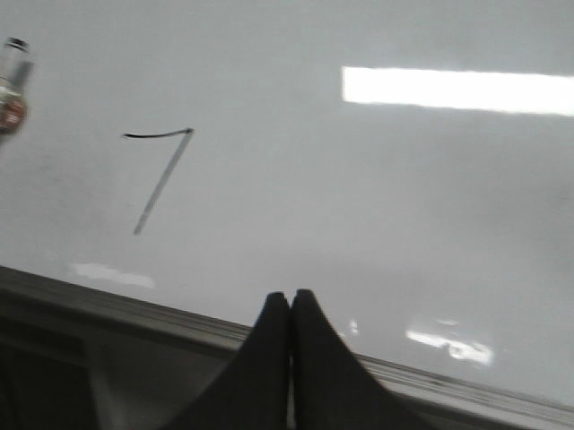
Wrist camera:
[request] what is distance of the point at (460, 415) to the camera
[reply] Approximately 10.7 inches.
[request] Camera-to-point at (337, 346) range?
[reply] Approximately 3.3 inches.
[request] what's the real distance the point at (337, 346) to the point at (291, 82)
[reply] Approximately 11.7 inches.
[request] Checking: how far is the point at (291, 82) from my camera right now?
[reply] Approximately 13.9 inches.
